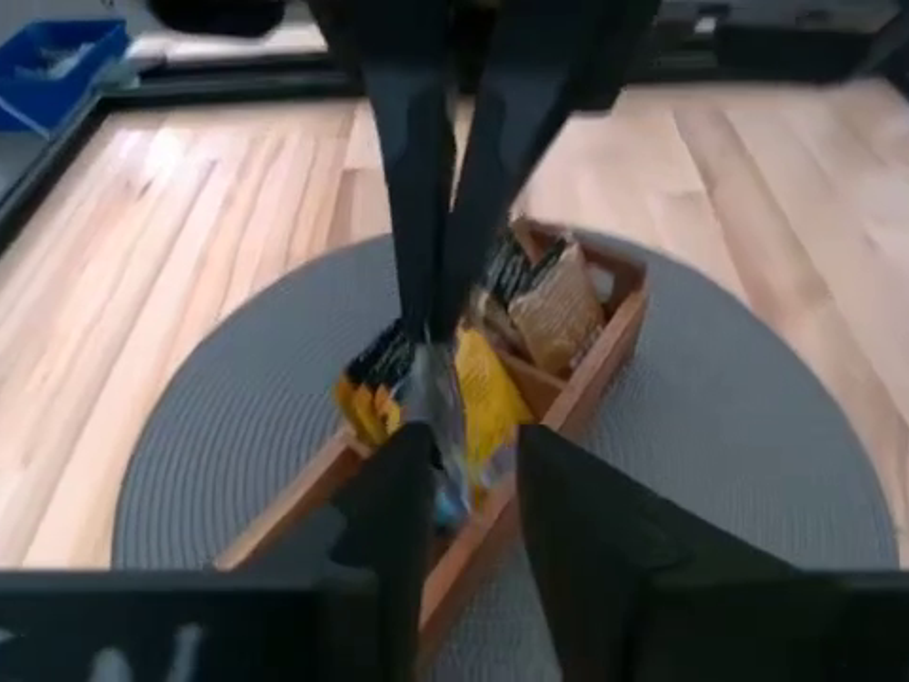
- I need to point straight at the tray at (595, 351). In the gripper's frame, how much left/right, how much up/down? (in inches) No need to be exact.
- 3 inches right / 2 inches down
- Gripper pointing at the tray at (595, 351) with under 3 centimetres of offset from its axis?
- no
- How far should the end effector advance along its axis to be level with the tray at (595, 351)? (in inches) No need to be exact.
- 7 inches
